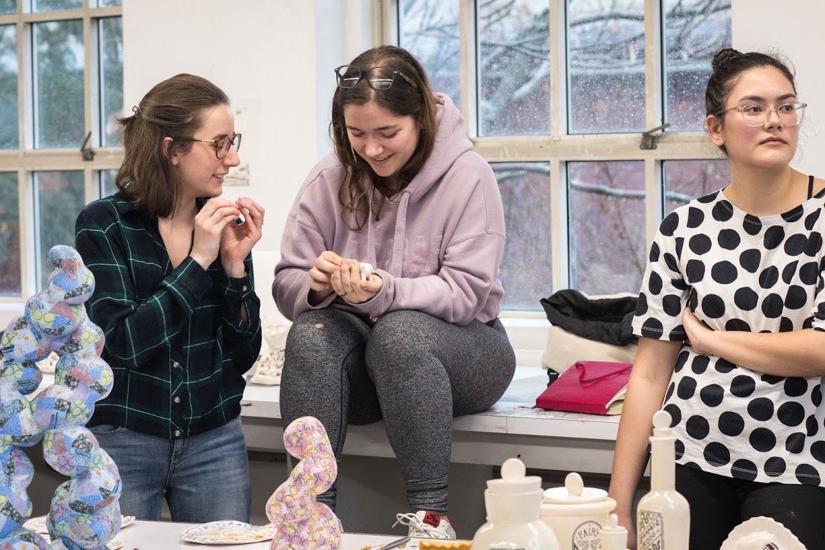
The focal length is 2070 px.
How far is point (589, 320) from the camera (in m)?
4.659
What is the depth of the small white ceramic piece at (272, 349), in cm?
484.0
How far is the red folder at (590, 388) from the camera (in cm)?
435.6
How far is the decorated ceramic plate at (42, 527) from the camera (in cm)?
369.8
